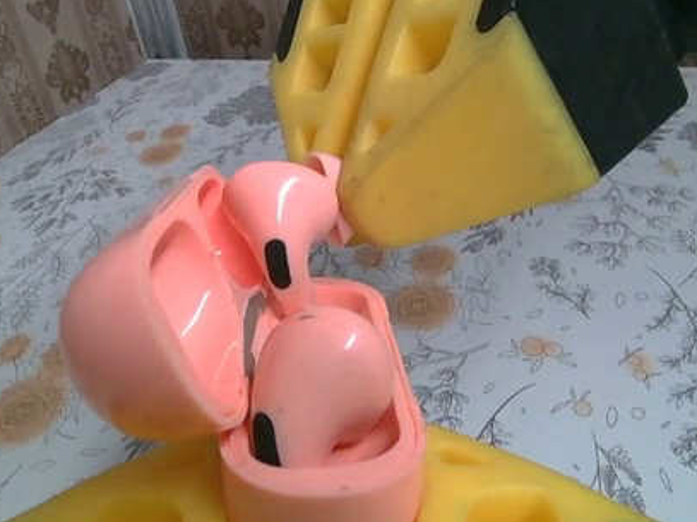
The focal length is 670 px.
The range from the camera to the desk seen at (646, 319) is 13.7 in.
Looking through the camera, the spot at (363, 57) is about 4.5 in away.
Looking through the camera, the spot at (427, 172) is about 4.0 in away.
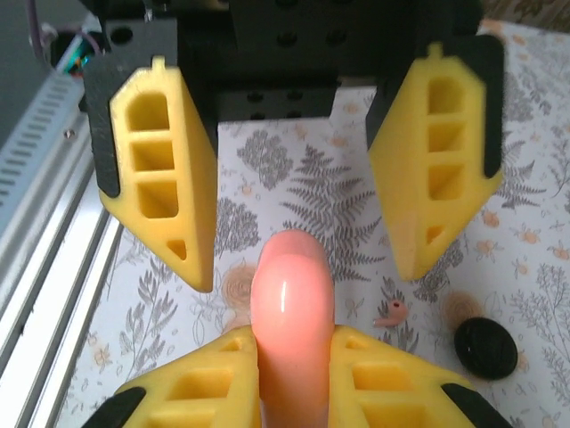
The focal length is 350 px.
The range from the camera to the salmon-pink charging case seen at (292, 299) is 3.1 in.
Looking through the camera, the spot at (483, 375) is about 10.7 in away.
Looking through the camera, the spot at (70, 342) is about 10.0 in away.
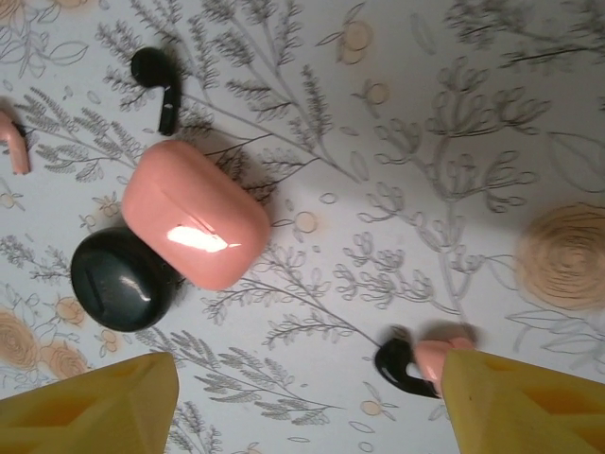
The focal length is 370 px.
The range from the camera to the spot at (396, 52) is 4.9 in.
Looking through the camera, the spot at (402, 199) is about 5.4 in away.
Looking through the camera, the spot at (110, 370) is about 3.1 in away.
